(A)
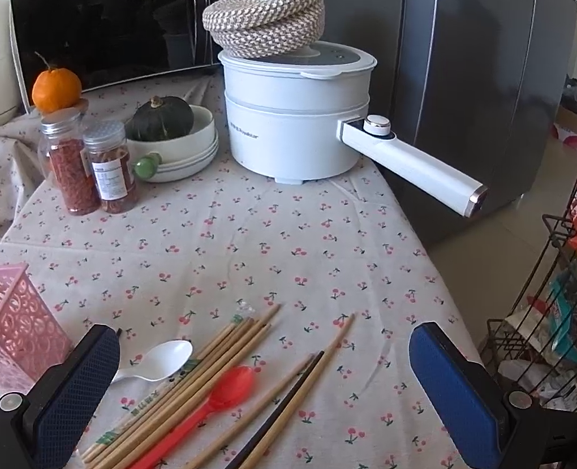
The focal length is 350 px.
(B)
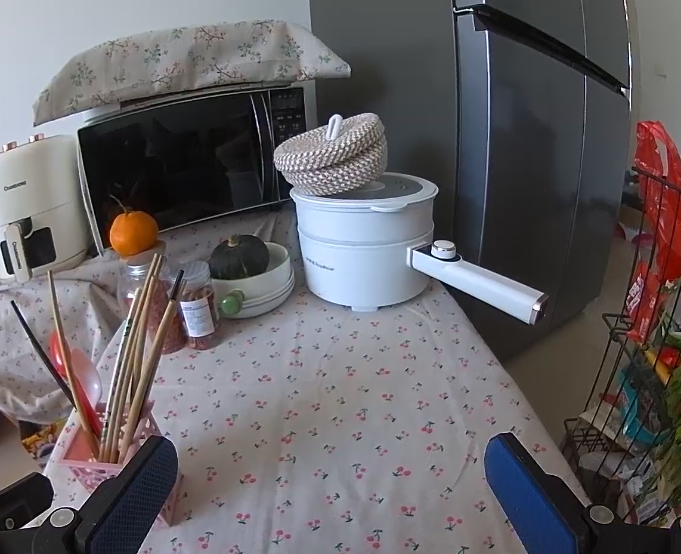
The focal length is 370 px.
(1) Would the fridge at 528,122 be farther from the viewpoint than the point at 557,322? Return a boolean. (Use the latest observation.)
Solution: False
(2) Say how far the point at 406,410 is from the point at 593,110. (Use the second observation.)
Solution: Approx. 35.3 in.
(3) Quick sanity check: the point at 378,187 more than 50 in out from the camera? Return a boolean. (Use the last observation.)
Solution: False
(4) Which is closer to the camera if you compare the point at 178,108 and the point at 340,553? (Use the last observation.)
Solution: The point at 340,553.
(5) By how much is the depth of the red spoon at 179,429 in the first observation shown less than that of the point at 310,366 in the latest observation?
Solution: 9.2 in.
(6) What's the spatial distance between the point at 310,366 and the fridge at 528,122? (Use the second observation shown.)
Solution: Approx. 23.3 in.
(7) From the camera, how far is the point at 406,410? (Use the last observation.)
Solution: Approx. 15.2 in.
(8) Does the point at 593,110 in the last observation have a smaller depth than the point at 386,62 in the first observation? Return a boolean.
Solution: False
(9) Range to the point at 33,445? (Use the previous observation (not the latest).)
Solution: Approx. 2.0 in.
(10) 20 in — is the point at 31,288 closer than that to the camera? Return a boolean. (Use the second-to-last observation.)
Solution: True
